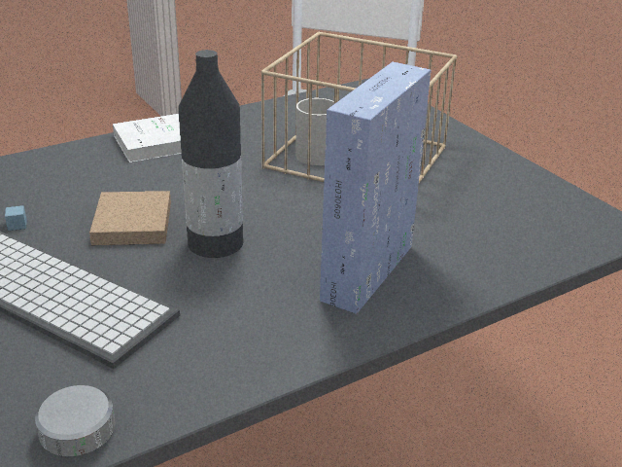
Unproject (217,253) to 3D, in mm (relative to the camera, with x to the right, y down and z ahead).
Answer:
(-145, 31, 1212)

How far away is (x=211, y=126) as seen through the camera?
3.606 feet

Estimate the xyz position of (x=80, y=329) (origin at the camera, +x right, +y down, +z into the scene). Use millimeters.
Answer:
(-304, 126, 1038)

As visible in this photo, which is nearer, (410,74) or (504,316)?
(410,74)

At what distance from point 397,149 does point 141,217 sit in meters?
0.45

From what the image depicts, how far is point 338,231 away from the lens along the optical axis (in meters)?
1.05

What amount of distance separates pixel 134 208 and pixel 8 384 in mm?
398

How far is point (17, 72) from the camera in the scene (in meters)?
3.99

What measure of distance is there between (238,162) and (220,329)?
25.2cm

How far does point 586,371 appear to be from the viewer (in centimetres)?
219.7

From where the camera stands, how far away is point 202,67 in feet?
3.55

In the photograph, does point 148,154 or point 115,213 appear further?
point 148,154

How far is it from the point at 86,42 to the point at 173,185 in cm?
331.0

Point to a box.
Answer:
(131, 218)

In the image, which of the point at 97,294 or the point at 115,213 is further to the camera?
the point at 115,213

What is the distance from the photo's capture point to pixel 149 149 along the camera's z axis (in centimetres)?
148.3

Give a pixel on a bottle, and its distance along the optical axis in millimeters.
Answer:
(211,161), 1128 millimeters

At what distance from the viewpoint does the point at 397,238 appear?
3.867ft

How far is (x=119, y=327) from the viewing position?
1043mm
